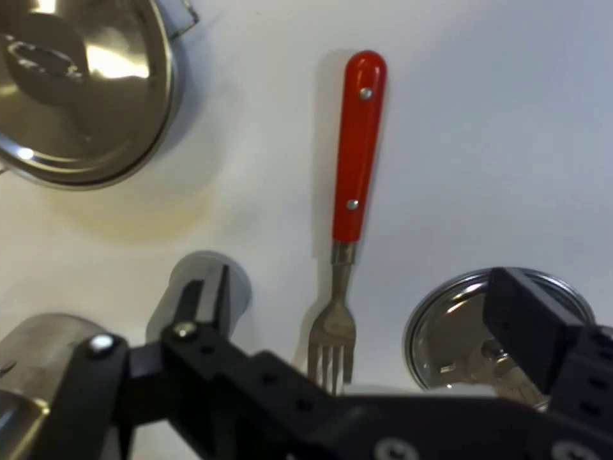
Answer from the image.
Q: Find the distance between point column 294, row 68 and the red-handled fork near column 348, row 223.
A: about 0.079 meters
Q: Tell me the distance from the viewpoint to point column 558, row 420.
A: about 0.083 meters
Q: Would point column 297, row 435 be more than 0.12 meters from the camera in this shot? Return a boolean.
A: false
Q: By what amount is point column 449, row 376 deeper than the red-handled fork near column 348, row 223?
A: about 0.040 meters
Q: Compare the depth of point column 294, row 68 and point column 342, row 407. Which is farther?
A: point column 294, row 68
